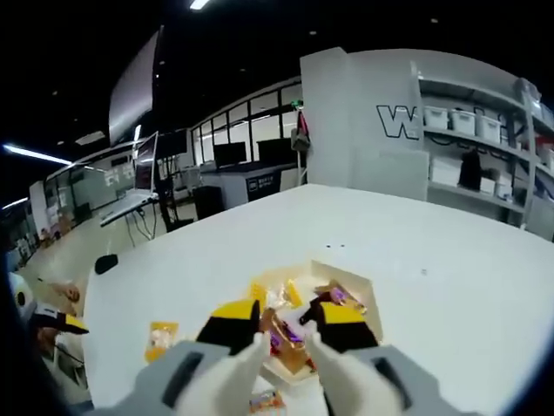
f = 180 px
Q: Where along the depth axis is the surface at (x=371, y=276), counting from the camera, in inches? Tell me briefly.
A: The range from the camera to the surface at (x=371, y=276) is 11.5 in.
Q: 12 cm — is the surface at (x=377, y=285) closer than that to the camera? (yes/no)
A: No.
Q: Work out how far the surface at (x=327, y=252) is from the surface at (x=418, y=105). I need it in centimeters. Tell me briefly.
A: distance from the surface at (x=327, y=252) to the surface at (x=418, y=105) is roughly 179.0 cm
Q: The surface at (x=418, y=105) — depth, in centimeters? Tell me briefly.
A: The surface at (x=418, y=105) appears at a camera distance of 113.8 cm.
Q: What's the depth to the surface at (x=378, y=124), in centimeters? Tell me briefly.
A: Seen from the camera, the surface at (x=378, y=124) lies at a depth of 194.4 cm.
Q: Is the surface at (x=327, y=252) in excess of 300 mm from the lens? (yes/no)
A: Yes.
